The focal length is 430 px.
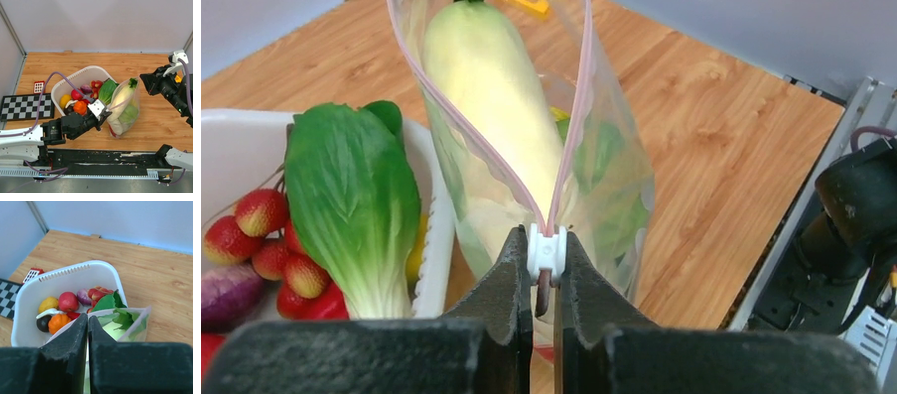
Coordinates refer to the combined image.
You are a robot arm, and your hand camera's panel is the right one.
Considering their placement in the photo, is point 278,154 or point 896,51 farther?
point 896,51

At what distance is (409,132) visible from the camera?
0.339 m

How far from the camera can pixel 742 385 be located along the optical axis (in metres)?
0.032

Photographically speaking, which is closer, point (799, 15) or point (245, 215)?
point (245, 215)

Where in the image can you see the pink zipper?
(578, 96)

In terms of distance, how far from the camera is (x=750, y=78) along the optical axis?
1.922ft

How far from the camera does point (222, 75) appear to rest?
1.927 ft

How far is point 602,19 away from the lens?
656 millimetres

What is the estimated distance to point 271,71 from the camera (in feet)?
1.950

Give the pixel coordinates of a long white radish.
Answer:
[490, 85]

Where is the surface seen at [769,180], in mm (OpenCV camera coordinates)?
(255, -18, 493)

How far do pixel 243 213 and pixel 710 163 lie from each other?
46.8 centimetres

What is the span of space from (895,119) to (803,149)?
5.95 inches

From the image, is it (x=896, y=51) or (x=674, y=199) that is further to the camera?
(x=896, y=51)

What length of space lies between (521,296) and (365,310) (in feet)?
0.912

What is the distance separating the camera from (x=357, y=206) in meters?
0.311

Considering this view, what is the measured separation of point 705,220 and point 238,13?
681mm

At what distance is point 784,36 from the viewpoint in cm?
62.2

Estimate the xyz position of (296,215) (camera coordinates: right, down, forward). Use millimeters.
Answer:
(-190, 13, 322)
